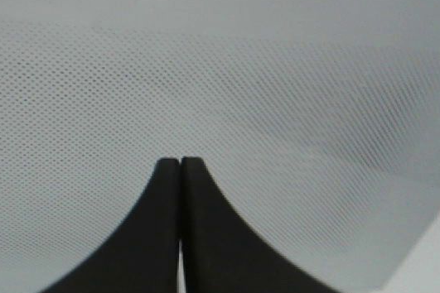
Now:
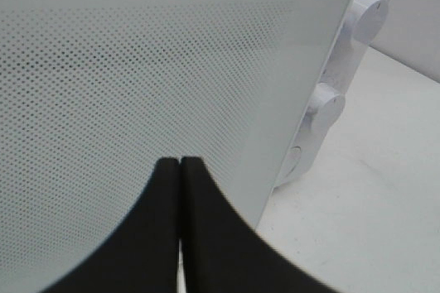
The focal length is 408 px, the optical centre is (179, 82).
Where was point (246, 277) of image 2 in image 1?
on the gripper
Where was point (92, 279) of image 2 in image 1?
on the gripper
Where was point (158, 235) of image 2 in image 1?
on the gripper
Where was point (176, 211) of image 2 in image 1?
on the gripper
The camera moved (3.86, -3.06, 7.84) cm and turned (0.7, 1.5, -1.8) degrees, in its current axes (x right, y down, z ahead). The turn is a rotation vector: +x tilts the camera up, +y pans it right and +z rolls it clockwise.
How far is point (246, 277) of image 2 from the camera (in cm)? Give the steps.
Same point in image 1: it moves with the camera, so can't triangulate
Estimated depth ≈ 6.3 cm
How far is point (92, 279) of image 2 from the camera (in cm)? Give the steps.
Same point in image 1: it moves with the camera, so can't triangulate
Estimated depth ≈ 6.3 cm
